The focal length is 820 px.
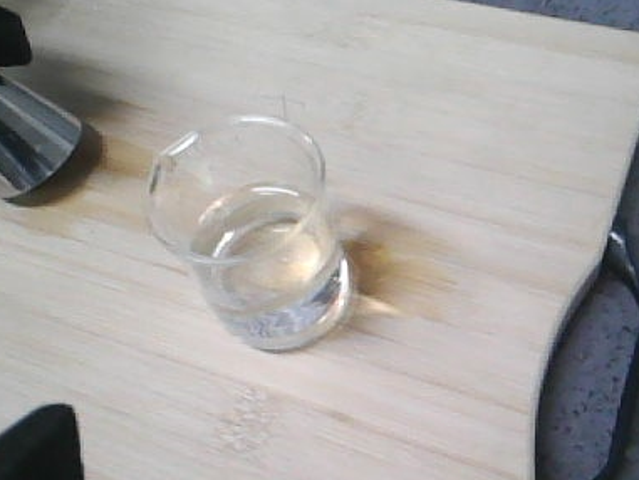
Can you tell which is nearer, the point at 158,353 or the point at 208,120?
the point at 158,353

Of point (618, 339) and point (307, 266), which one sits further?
point (618, 339)

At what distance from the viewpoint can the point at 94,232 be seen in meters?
0.297

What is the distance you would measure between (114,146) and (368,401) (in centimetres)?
14.4

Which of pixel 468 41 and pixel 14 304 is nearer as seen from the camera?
pixel 14 304

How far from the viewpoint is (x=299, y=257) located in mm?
228

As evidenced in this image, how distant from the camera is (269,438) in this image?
9.61 inches

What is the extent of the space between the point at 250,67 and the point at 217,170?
0.322ft

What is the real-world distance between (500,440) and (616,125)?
0.122 meters

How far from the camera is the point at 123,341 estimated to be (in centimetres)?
27.1

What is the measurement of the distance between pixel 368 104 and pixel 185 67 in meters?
0.079

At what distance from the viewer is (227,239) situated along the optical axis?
0.248 metres

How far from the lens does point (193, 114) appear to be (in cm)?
31.9

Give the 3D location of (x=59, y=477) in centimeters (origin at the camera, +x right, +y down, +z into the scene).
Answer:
(-2.9, 2.7, 9.7)

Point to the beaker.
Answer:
[254, 234]

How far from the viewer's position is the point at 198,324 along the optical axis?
10.60 inches

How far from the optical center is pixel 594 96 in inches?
11.40

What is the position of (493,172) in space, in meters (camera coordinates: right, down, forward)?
(0.060, -0.024, 0.280)
